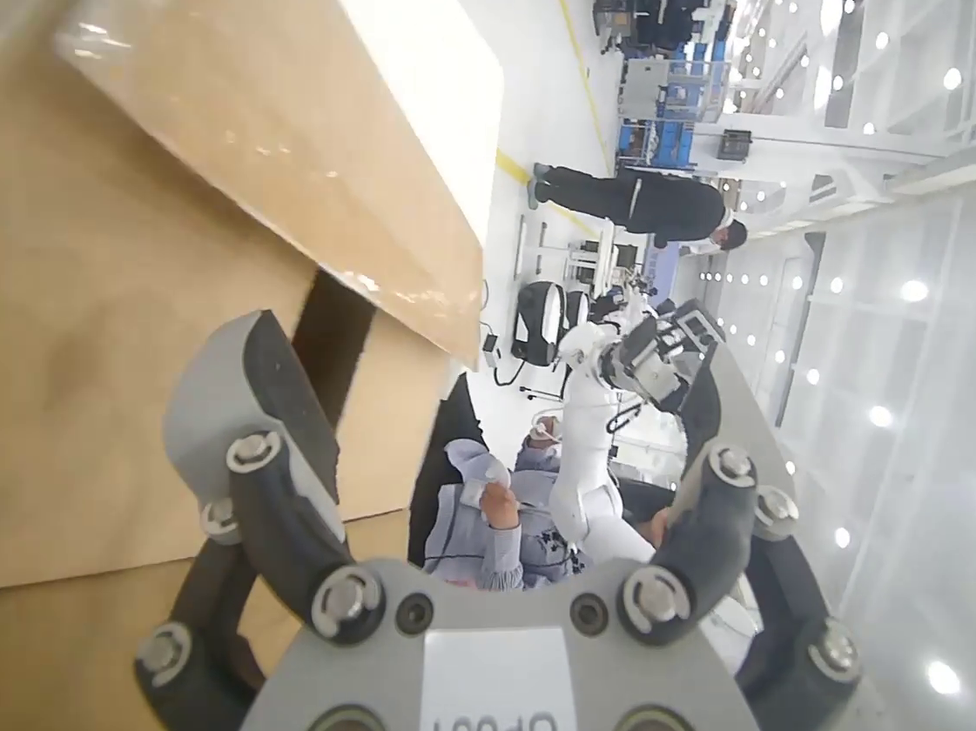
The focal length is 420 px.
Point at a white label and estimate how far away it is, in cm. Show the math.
Pixel: (496, 693)
Edges: (421, 708), (574, 708)
Apparent size = 574 - 421 = 153 px
Actual size ~ 1.9 cm
Distance = focal length * actual size / apparent size = 420 * 1.9 / 153 = 5.2 cm
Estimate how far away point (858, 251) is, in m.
5.883
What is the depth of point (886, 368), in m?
5.146
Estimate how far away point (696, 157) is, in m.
7.017
